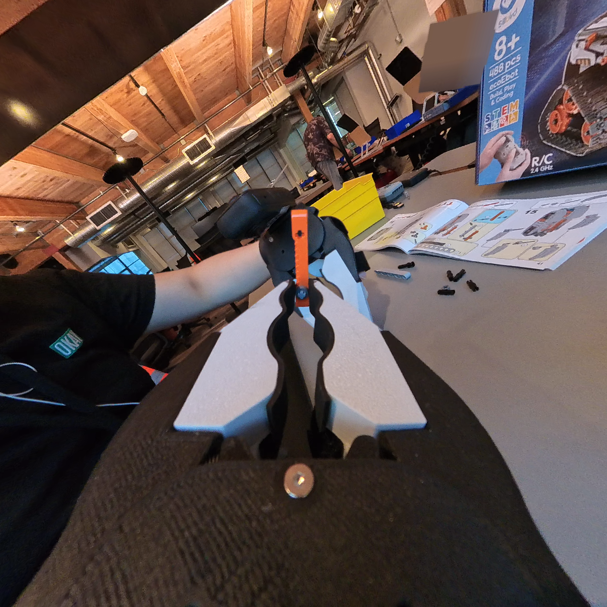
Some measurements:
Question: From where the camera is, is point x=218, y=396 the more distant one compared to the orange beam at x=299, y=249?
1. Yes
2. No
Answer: 2

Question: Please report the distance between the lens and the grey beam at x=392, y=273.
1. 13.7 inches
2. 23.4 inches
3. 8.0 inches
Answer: 1

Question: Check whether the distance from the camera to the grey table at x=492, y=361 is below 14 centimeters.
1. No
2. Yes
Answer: 1

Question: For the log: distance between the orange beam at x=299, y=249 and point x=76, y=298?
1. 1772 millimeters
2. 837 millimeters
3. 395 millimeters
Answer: 3

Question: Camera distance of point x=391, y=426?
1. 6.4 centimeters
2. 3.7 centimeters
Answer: 1

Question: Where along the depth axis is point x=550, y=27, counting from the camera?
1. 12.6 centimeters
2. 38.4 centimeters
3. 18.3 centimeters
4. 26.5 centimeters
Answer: 4

